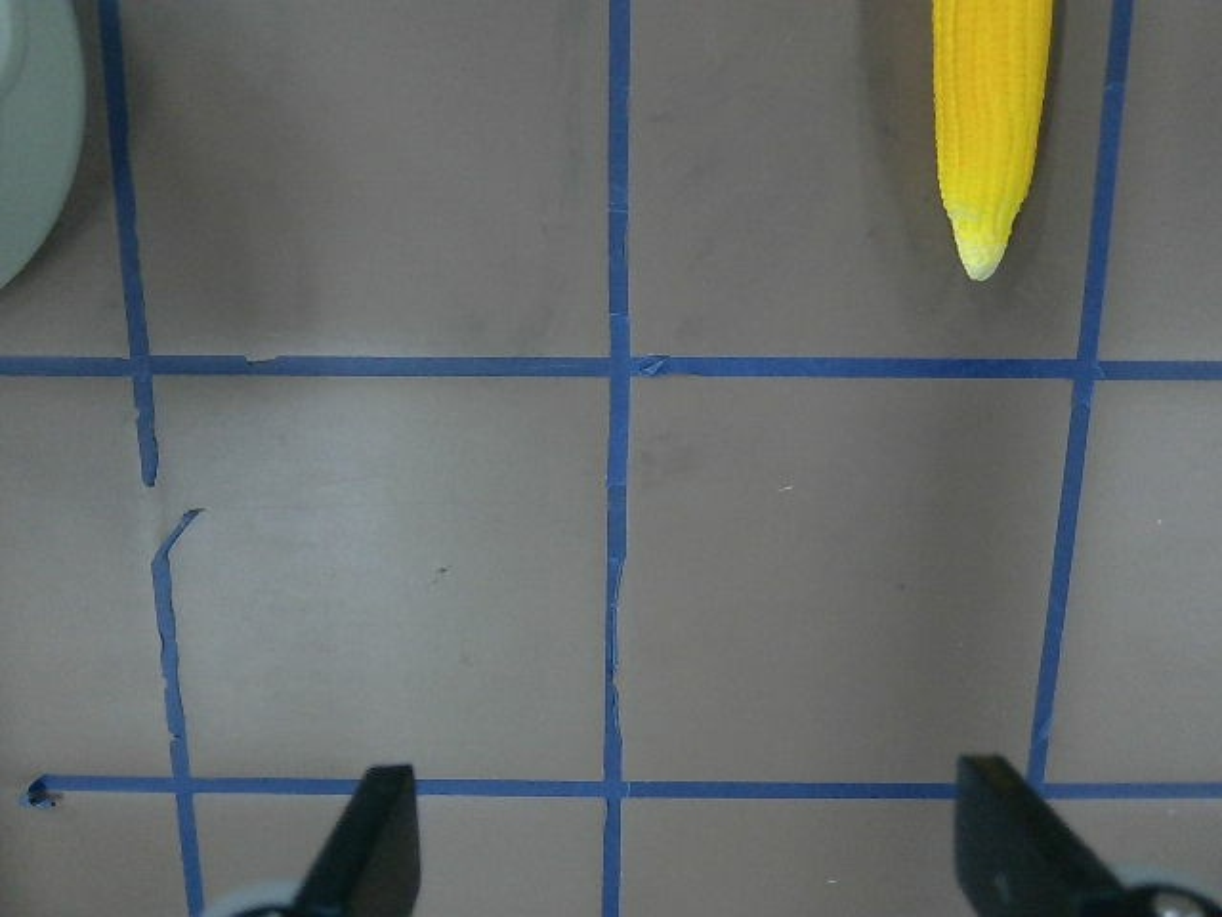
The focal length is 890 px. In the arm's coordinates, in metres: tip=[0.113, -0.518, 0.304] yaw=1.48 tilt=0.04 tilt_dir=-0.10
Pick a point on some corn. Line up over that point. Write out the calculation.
Corn: at (990, 42)
Where the gripper would land: (642, 487)
Error right in the image ≈ 0.152 m
Error up in the image ≈ 0.200 m
Image right, in the arm's axes = (cos(yaw), sin(yaw)) = (cos(1.48), sin(1.48)) = (0.091, 0.996)
Image up, in the arm's axes = (-sin(yaw), cos(yaw)) = (-0.996, 0.091)
Move = error right × image right + error up × image up = 0.152 × (0.091, 0.996) + 0.200 × (-0.996, 0.091) = (-0.185, 0.170) m
New position = tip + move = (0.113, -0.518) + (-0.185, 0.170) = (-0.072, -0.348) m
Distance to move = √((-0.185)² + 0.170²) = 0.251 m
Lined up to begin with (within 0.02 m)? 0.251 ≥ 0.02, so no
